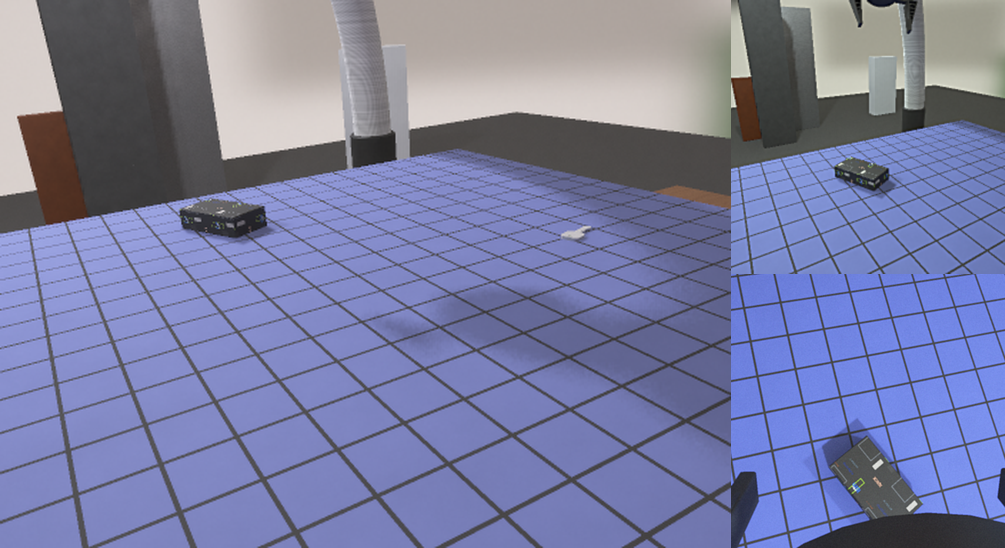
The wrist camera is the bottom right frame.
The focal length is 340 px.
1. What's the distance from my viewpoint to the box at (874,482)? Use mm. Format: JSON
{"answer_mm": 366}
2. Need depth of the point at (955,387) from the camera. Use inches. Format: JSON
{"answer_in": 17.2}
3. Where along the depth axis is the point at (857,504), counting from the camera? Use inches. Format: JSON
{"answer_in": 15.1}
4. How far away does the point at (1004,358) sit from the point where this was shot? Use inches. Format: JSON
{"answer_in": 18.0}
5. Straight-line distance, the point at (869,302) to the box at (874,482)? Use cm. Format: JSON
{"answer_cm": 23.2}
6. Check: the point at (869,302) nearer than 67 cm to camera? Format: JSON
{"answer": true}
